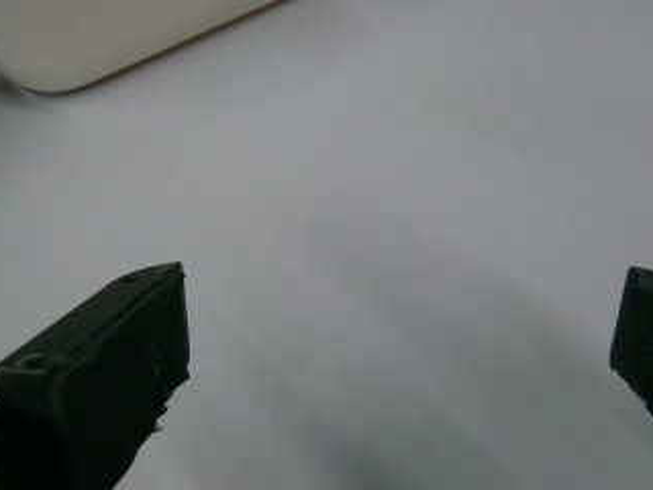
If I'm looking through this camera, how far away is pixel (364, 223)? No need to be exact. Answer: 19 cm.
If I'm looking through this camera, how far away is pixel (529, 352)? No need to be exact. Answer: 14 cm.
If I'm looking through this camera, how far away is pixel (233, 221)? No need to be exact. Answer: 20 cm.
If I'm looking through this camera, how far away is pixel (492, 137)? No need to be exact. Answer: 21 cm.
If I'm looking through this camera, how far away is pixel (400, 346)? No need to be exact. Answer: 15 cm.
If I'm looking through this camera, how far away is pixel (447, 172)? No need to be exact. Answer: 20 cm.
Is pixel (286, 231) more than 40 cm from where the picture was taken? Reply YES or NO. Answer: NO.
